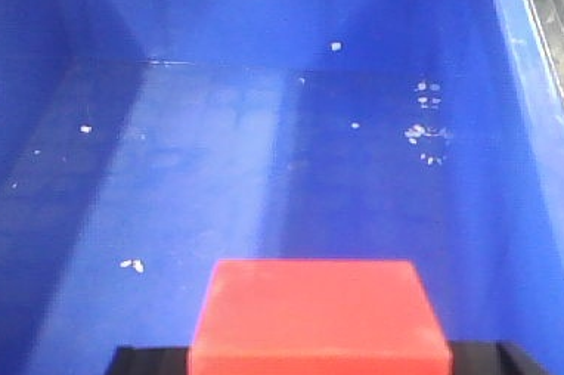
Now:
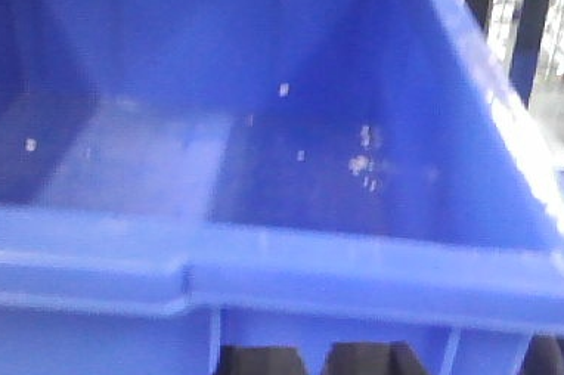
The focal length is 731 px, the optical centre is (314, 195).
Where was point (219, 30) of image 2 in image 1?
out of view
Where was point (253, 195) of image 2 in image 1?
[309, 179]
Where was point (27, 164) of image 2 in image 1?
[85, 158]
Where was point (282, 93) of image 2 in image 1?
[334, 50]
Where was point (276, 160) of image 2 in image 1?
[331, 131]
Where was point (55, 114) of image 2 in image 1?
[106, 85]
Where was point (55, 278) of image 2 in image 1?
out of view
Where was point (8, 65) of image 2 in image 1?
[54, 38]
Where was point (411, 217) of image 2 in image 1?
[470, 227]
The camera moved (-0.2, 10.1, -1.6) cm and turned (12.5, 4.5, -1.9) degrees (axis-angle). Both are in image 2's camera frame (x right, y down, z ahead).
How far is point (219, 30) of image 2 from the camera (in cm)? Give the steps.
Match in image 1: out of view, so can't triangulate
Depth ≈ 61.1 cm
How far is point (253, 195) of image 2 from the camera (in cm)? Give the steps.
Match in image 1: (309, 179)
Lens distortion: small
Corrected for the turn = (309, 179) rotated by (-12.5, -4.5, 1.9) degrees = (248, 340)
Parallax in y = 340 - 195 = 145 px
Pixels from centre = 340 - 195 = 145 px
Depth = (focal length * move down - pixels from centre * move ahead) / parallax = (731 * 10.1 - 145 * (-1.6)) / 145 = (7383.1 - (-232)) / 145 = 7615.1 / 145 = 52.5 cm
